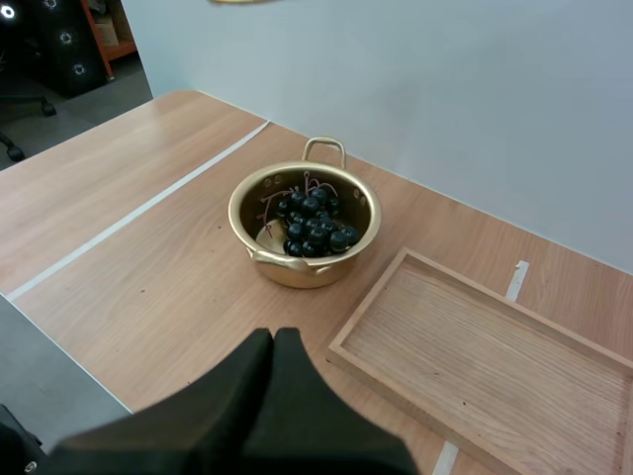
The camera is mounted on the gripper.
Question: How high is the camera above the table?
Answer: 35.2 cm

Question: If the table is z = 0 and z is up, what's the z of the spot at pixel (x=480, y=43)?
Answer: 20.6 cm

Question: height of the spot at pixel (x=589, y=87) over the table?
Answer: 19.2 cm

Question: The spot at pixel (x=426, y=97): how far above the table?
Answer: 12.9 cm

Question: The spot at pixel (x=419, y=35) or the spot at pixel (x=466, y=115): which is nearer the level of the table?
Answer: the spot at pixel (x=466, y=115)

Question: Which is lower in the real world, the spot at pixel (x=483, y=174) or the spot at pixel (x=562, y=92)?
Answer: the spot at pixel (x=483, y=174)

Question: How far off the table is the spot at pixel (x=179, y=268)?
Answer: 0.0 cm

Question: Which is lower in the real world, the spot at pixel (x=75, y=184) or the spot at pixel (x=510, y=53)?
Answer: the spot at pixel (x=75, y=184)

